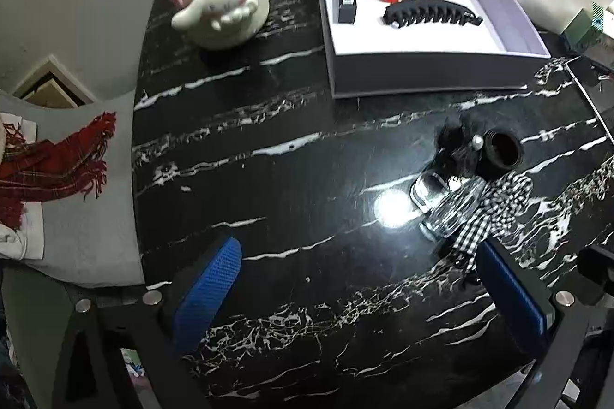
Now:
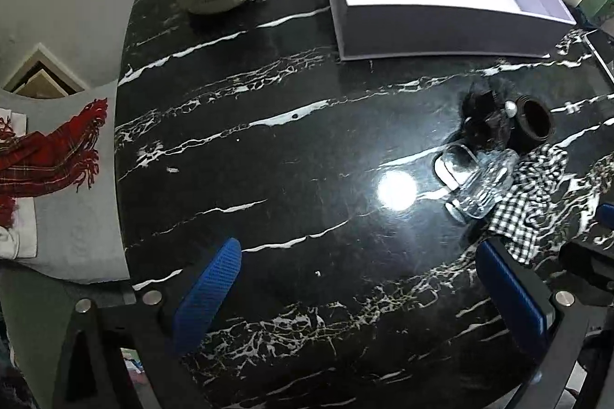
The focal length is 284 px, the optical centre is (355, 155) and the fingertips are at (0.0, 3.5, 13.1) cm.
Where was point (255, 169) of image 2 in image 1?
[256, 191]
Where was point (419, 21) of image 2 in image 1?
[400, 64]
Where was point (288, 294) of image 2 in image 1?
[282, 296]
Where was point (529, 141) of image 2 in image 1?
[496, 170]
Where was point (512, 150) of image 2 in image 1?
[480, 177]
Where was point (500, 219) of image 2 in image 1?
[463, 238]
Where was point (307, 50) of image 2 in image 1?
[303, 87]
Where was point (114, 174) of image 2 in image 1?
[131, 189]
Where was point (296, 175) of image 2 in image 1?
[291, 197]
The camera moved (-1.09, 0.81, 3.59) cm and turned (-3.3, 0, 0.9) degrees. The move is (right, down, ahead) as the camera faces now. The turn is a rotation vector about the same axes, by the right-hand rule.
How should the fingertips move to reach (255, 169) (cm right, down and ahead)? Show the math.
Same point in image 1: (256, 191)
Lens distortion: small
Corrected for the turn = (256, 191) rotated by (3.3, 0, -0.9) degrees = (257, 176)
Parallax in y = 176 - 169 = 7 px, too small to triangulate
Estimated depth ≈ 18.5 cm
Right of the camera ≈ -6.8 cm
Down from the camera ≈ 1.0 cm
From the fingertips = (right, down, depth) - fingertips = (-6.8, 1.0, 18.5) - (0.0, 3.5, 13.1) = (-6.8, -2.5, 5.4) cm
Would closing now pinch that exact spot? no
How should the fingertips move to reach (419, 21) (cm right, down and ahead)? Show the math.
Same point in image 1: (400, 64)
Lens distortion: too large to triangulate
Estimated depth ≈ 18.5 cm
Right of the camera ≈ 4.7 cm
Down from the camera ≈ -9.7 cm
From the fingertips = (right, down, depth) - fingertips = (4.7, -9.7, 18.5) - (0.0, 3.5, 13.1) = (4.7, -13.2, 5.4) cm
Would closing now pinch that exact spot? no
